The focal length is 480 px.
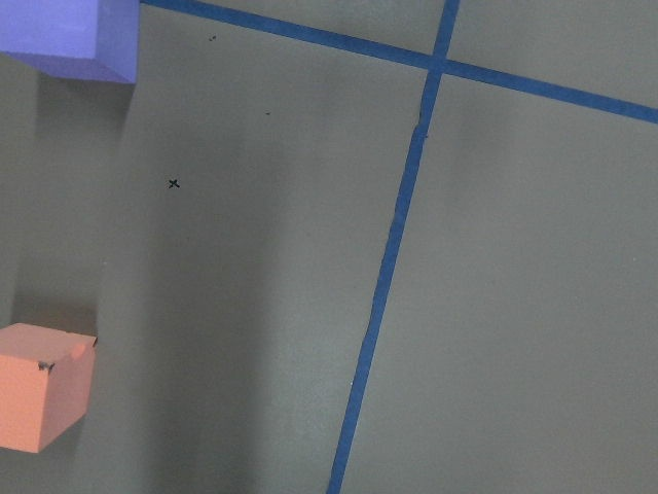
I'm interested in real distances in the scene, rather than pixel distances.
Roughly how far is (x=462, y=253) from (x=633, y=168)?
13.9 cm

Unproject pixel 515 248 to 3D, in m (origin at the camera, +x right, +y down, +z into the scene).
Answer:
(0.137, 0.002, 0.352)

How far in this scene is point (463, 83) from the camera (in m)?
0.341

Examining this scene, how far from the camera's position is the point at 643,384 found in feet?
1.189

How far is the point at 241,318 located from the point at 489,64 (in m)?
0.258

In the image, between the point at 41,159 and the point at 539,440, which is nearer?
the point at 41,159

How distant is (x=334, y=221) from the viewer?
0.349 metres

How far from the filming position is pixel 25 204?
0.345 m

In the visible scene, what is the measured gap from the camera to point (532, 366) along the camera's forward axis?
1.182 ft

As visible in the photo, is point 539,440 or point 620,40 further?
point 539,440

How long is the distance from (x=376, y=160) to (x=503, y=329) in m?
0.159

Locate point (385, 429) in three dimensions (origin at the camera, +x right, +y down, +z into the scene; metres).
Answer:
(0.042, 0.141, 0.364)

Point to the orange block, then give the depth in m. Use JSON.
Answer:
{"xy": [36, 399], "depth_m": 0.293}

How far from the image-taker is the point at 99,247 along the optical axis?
349mm

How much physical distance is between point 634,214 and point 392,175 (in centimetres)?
18.2

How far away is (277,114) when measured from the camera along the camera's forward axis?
0.342 m

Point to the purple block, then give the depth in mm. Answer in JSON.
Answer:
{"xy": [72, 35], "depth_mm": 277}

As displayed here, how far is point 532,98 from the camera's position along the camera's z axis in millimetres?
342
